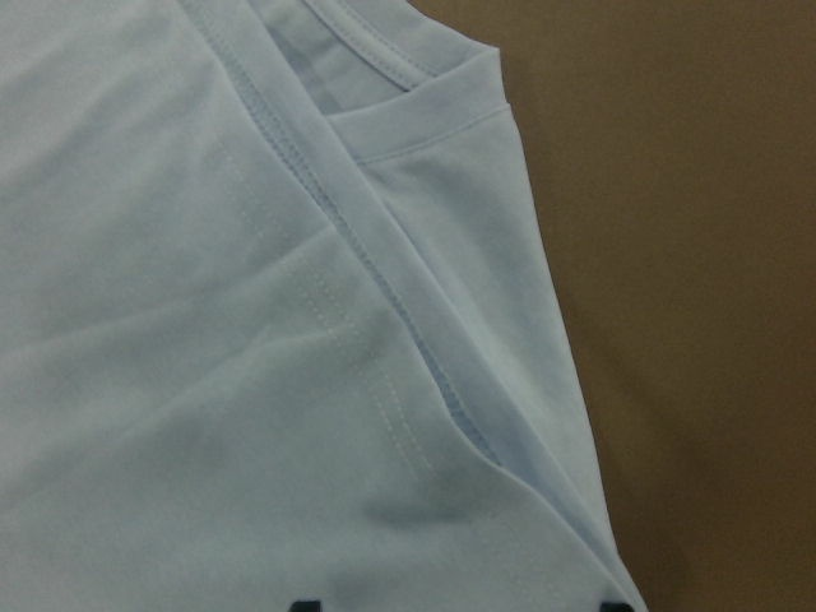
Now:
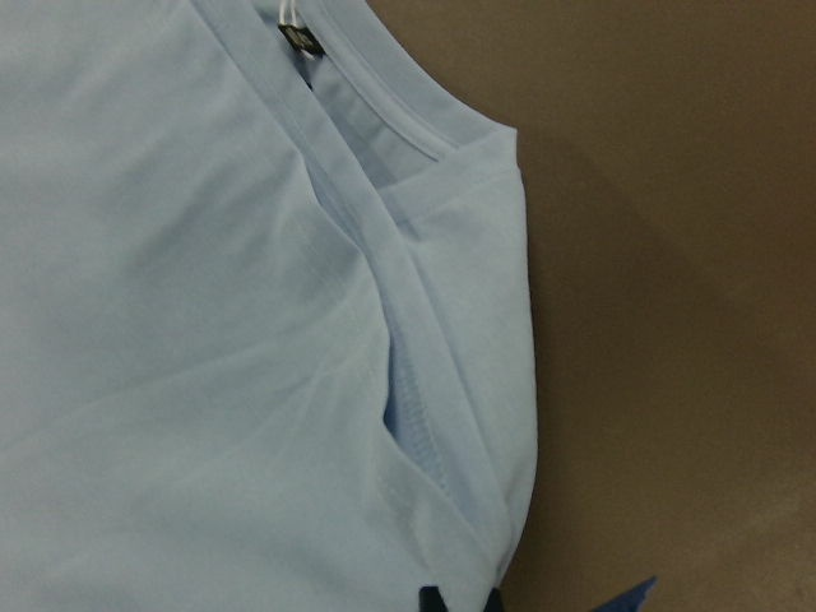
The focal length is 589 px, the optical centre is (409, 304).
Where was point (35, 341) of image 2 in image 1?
out of view
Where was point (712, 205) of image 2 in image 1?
out of view
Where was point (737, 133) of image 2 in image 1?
out of view
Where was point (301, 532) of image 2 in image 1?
out of view
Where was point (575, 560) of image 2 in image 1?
out of view
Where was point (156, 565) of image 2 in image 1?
out of view
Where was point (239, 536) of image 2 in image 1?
out of view
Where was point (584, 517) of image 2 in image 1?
out of view
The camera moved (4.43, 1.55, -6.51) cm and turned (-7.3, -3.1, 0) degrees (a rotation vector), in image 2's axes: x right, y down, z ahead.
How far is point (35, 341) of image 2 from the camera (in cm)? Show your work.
Same point in image 1: out of view, so can't triangulate
Depth by eye ≈ 25.2 cm
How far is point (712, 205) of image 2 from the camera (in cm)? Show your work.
Same point in image 1: out of view, so can't triangulate
Depth by eye ≈ 22.2 cm
